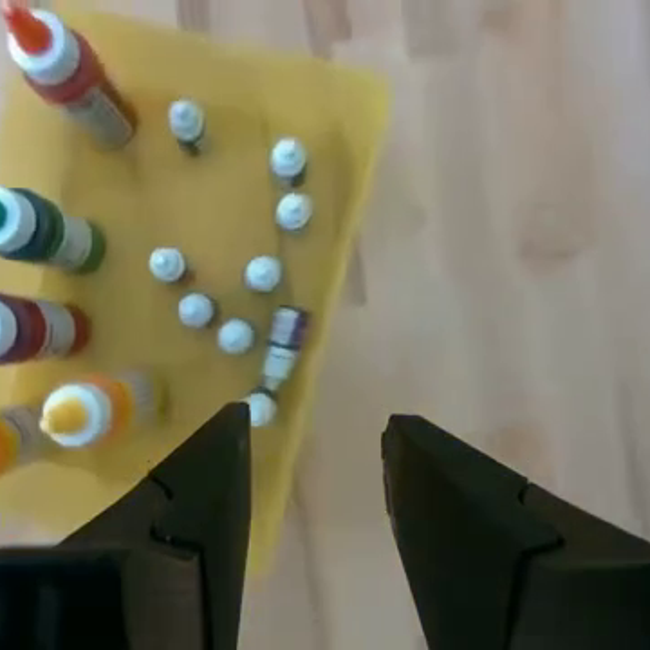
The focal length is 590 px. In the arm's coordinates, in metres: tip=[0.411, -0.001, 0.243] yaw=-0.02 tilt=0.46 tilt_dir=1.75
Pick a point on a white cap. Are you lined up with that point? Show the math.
White cap: pixel (295, 206)
Spot straight below the gripper: (328, 402)
Offset right in the image ~ -0.015 m
Offset up in the image ~ 0.102 m
Image right, in the arm's axes = (cos(yaw), sin(yaw)) = (cos(-0.02), sin(-0.02)) = (1.000, -0.020)
Image up, in the arm's axes = (-sin(yaw), cos(yaw)) = (0.020, 1.000)
Move = offset right * image right + offset up * image up = -0.015 * (1.000, -0.020) + 0.102 * (0.020, 1.000) = (-0.013, 0.102) m
Target = tip + move = (0.411, -0.001) + (-0.013, 0.102) = (0.398, 0.101) m
Distance to move = sqrt((-0.013)**2 + 0.102**2) = 0.103 m
Lined up (within 0.02 m)? 0.103 >= 0.02, so no
